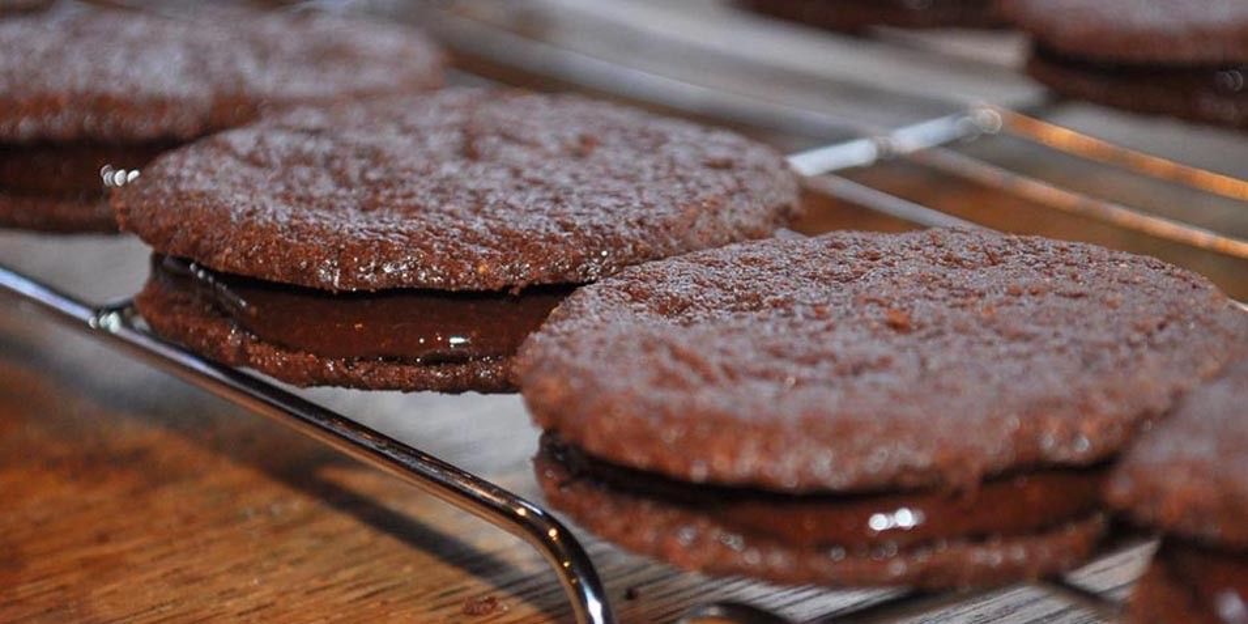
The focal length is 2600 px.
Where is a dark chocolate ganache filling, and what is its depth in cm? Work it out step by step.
Position in the image: (863, 508)
Opposite edges: (541, 453), (1094, 512)
Apparent span = sqrt((1094 - 541)^2 + (512 - 453)^2) = 556 px
Actual span ≈ 4.6 cm
Distance = focal length * actual span / apparent span = 2600 * 4.6 / 556 = 21.5 cm
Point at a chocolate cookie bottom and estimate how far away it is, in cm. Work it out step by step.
Position in the image: (833, 527)
Opposite edges: (546, 496), (1095, 543)
Apparent span = sqrt((1095 - 546)^2 + (543 - 496)^2) = 551 px
Actual span ≈ 4.6 cm
Distance = focal length * actual span / apparent span = 2600 * 4.6 / 551 = 21.7 cm
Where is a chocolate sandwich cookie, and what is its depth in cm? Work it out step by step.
Position in the image: (426, 230)
Opposite edges: (154, 272), (792, 173)
Apparent span = sqrt((792 - 154)^2 + (272 - 173)^2) = 646 px
Actual span ≈ 6.8 cm
Distance = focal length * actual span / apparent span = 2600 * 6.8 / 646 = 27.4 cm
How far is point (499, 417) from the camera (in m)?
0.326
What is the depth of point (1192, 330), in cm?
23.2
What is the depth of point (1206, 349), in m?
0.228
